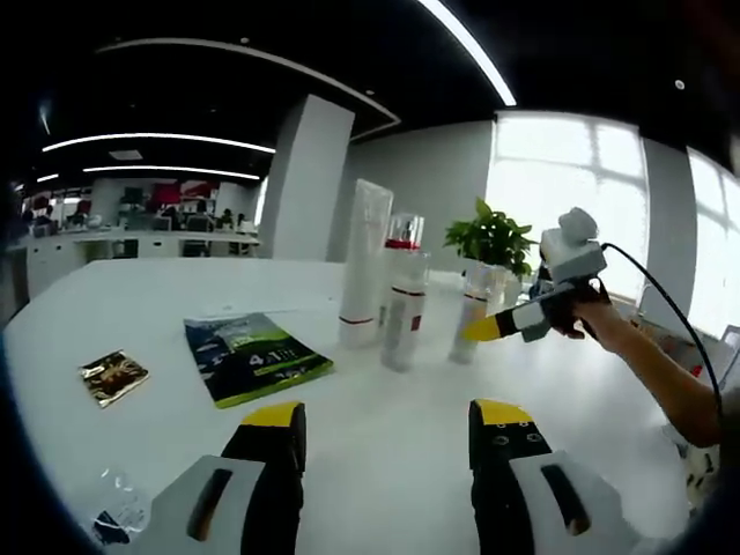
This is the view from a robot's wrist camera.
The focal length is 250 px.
- Determine whether the green-edged dark sachet at 254,359 is positioned farther from the camera than the point at 317,273. Answer yes or no.
- No.
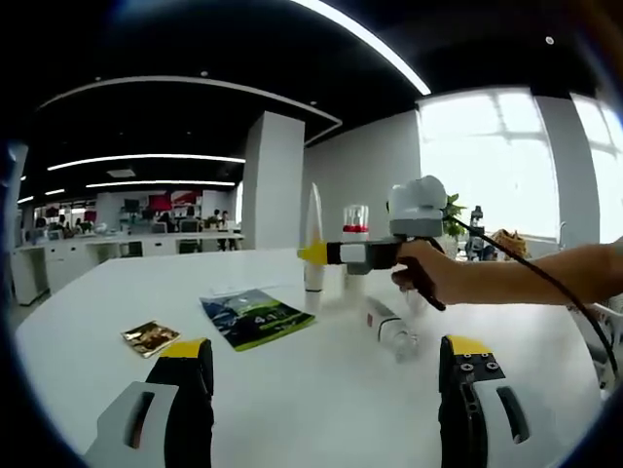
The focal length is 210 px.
- Determine whether the green packet at 255,319 is positioned farther from the camera than the point at 400,147. Answer yes or no.
- No.
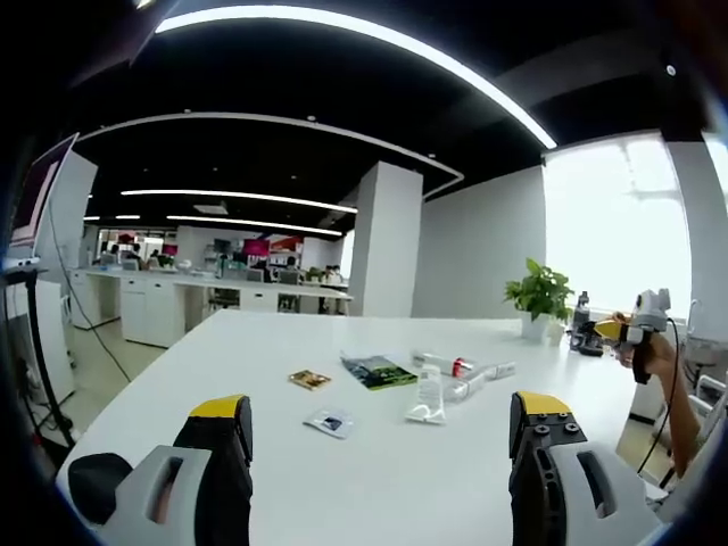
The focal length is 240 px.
- Determine whether the tubes at 458,386 is positioned farther from the camera than the white table at 375,478. Answer yes or no.
- Yes.
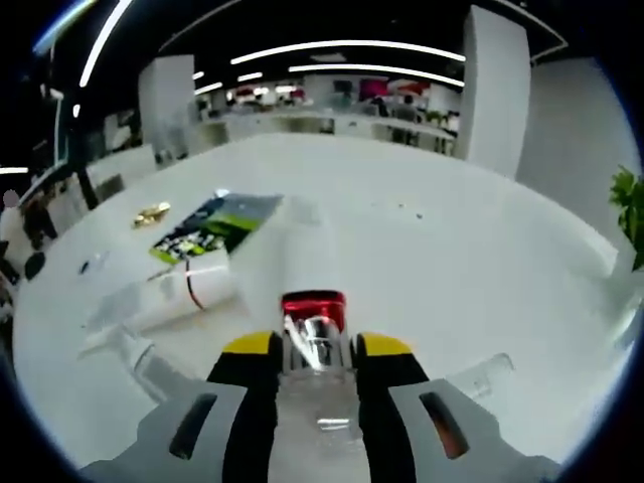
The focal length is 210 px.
- Determine whether the blurred white cylinder at 307,252 is positioned farther from the camera than the white tube at 186,287. Answer yes or no.
- Yes.
